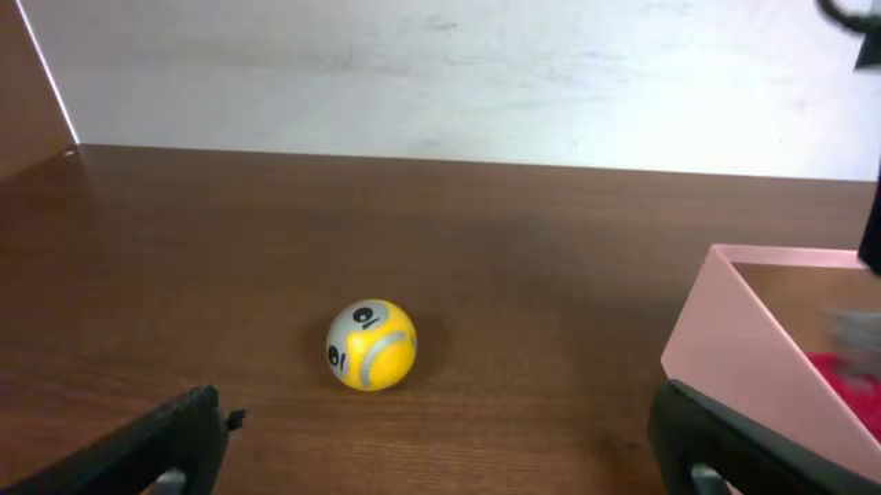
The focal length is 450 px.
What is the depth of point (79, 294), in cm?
36.9
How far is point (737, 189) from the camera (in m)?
0.569
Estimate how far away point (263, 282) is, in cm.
38.9
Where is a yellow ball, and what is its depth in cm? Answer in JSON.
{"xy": [372, 336], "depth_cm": 27.4}
